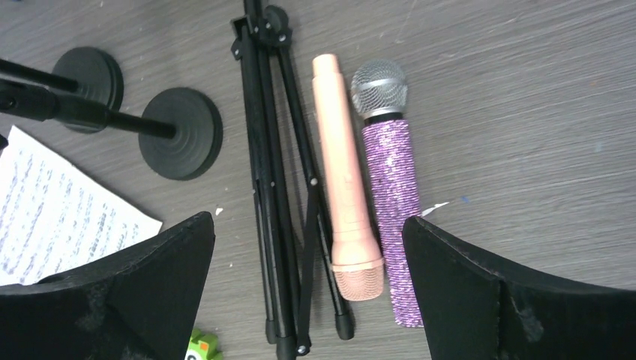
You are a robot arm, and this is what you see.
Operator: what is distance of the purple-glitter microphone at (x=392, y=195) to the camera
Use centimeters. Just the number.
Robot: 27.7
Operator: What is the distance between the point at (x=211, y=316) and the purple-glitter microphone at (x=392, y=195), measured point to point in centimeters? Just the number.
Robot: 25.2
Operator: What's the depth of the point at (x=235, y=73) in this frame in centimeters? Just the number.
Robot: 36.4
